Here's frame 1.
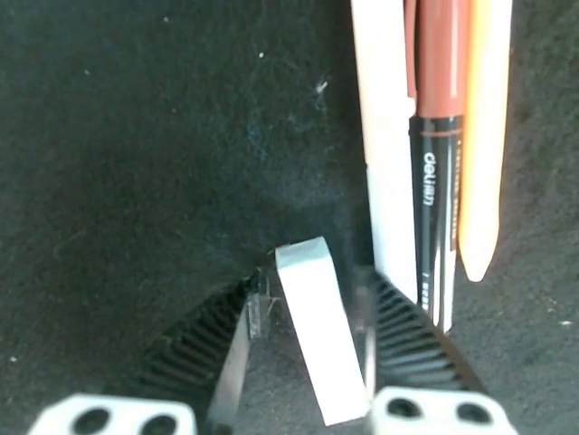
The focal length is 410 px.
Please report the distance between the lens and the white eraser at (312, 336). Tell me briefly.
Depth: 0.139 meters.
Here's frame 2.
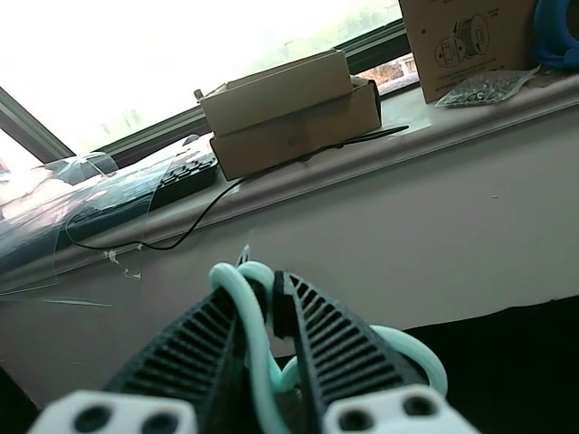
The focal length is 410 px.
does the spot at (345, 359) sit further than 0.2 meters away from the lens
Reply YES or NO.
NO
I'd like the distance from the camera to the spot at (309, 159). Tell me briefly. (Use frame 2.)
Around 0.444 meters.
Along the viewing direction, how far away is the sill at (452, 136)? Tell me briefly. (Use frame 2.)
0.402 meters or so.
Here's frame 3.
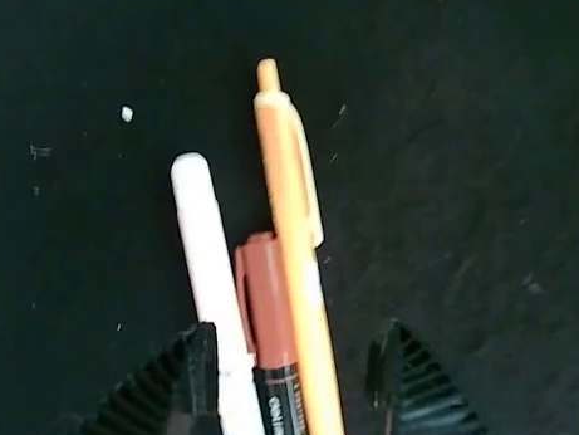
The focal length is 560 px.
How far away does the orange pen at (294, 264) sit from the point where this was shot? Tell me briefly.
The orange pen at (294, 264) sits about 0.182 meters away.
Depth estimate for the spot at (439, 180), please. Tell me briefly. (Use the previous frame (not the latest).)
Somewhere near 0.434 meters.
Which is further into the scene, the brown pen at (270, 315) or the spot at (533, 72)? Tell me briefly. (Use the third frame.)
It's the spot at (533, 72).
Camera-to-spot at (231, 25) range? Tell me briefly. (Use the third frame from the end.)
I'd say 0.114 meters.
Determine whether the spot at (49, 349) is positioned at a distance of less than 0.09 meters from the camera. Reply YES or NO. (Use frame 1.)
NO
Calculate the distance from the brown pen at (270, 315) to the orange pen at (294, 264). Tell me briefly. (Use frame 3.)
That's roughly 0.018 meters.
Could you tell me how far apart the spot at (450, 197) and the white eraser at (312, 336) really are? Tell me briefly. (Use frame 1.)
Just about 0.064 meters.
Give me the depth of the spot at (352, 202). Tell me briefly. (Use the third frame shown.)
Close to 0.202 meters.
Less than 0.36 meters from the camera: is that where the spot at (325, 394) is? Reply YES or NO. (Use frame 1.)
YES
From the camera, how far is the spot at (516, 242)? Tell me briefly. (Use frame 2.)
Depth: 0.458 meters.
